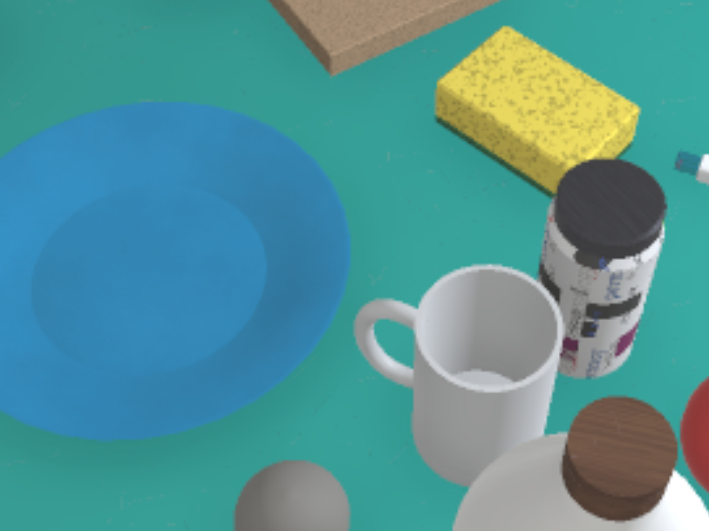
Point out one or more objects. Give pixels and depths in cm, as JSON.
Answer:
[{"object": "sponge", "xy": [532, 111], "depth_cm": 76.4}, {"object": "jar", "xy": [600, 260], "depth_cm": 60.4}]

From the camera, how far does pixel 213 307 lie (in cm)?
72.8

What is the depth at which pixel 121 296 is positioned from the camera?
734 mm

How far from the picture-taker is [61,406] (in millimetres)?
680

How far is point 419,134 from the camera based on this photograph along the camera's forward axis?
2.636 feet

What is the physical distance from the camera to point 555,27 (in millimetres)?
857

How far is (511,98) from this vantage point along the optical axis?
770mm

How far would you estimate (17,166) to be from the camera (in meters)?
0.77
